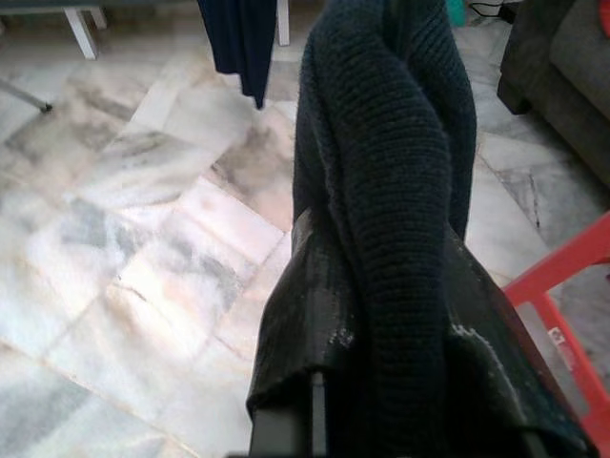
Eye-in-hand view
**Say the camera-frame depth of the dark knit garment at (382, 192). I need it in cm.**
5.8

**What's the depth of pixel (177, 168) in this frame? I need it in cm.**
109.3

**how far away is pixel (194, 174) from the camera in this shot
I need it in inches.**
42.5

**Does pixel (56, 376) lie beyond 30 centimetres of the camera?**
yes

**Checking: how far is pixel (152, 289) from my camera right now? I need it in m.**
0.862

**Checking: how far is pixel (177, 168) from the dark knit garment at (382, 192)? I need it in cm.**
111.2

